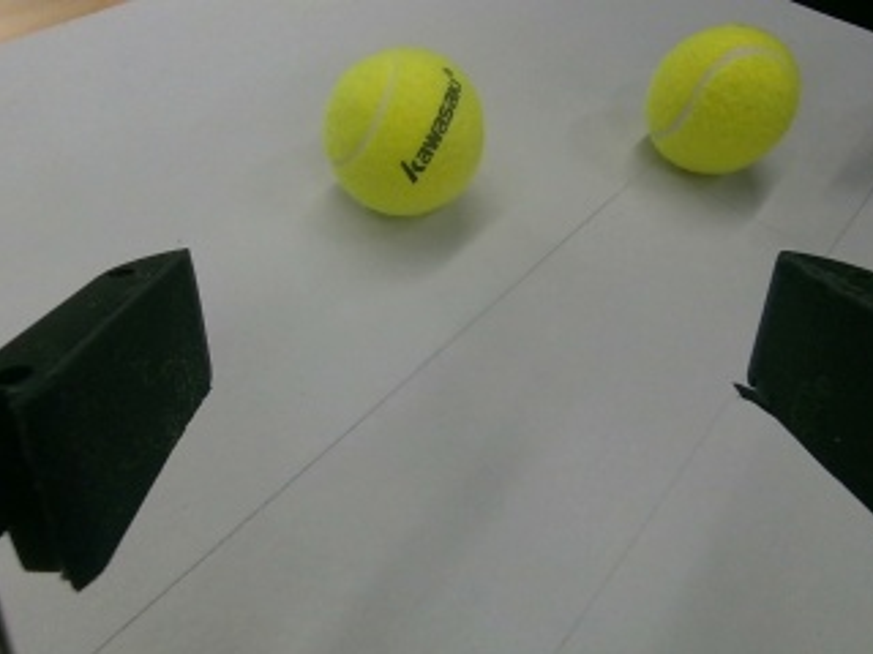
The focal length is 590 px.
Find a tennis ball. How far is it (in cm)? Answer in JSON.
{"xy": [405, 113], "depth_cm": 21.5}
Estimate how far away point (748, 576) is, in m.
0.183
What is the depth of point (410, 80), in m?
0.216
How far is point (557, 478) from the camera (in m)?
0.197
